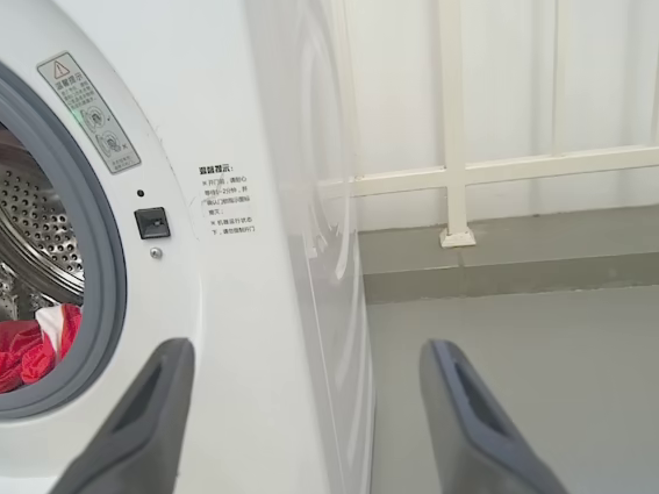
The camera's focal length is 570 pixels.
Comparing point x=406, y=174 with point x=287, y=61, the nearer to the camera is point x=287, y=61.
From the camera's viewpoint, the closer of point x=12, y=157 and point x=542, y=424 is point x=12, y=157.
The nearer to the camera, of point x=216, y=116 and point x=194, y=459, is point x=216, y=116.
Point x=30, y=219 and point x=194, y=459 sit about 447 mm from each other.
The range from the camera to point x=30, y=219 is 711 mm.
